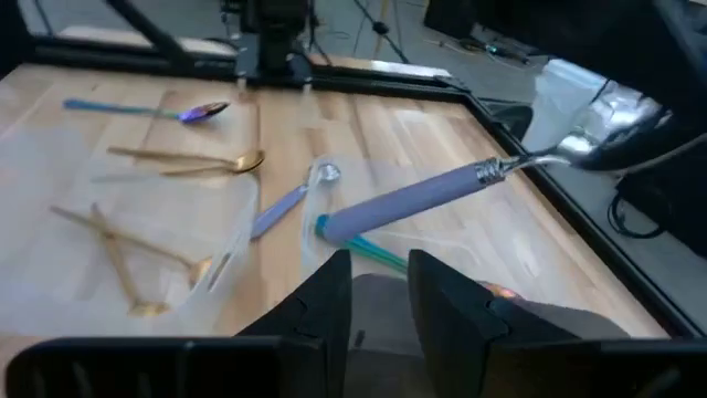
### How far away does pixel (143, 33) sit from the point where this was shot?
538 mm

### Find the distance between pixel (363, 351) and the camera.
284 mm

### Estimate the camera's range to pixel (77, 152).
404 mm

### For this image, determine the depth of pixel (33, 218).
320 mm

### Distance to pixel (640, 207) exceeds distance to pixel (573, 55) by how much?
2032 mm

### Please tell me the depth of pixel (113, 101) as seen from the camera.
499 mm

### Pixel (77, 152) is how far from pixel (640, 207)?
2741 mm

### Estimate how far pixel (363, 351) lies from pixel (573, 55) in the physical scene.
243 mm

